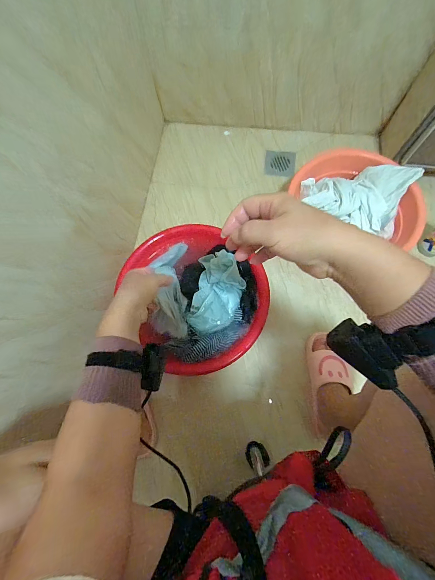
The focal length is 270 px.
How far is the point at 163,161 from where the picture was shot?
0.892m

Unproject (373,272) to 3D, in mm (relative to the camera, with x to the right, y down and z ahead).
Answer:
(131, -15, 228)

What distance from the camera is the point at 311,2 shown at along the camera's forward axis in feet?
2.031

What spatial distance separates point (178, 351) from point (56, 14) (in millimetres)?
631

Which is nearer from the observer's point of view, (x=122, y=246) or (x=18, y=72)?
(x=18, y=72)

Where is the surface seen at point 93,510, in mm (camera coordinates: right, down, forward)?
(-131, 233, 287)

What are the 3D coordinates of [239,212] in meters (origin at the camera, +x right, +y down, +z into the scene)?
(0.025, -0.087, 0.305)

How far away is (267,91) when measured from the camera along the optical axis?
32.00 inches

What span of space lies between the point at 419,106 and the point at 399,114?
0.061m

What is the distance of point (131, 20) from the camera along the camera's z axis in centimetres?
65.9

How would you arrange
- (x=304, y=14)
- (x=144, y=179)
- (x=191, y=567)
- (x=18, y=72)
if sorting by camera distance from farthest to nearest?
(x=144, y=179), (x=304, y=14), (x=18, y=72), (x=191, y=567)

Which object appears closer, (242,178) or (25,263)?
(25,263)

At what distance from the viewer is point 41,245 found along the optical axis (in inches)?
18.24

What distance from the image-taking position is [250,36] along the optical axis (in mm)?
693

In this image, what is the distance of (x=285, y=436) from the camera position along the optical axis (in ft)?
2.097

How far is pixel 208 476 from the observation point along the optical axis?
2.055ft

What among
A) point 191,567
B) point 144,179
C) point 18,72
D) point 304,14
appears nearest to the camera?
point 191,567

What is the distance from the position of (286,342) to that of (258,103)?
74.1cm

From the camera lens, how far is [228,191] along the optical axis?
0.866m

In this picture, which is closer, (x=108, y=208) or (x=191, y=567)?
(x=191, y=567)

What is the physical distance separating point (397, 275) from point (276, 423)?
55.1 centimetres

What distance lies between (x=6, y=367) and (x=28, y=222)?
0.748 ft

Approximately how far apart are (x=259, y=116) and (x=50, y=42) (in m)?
0.639
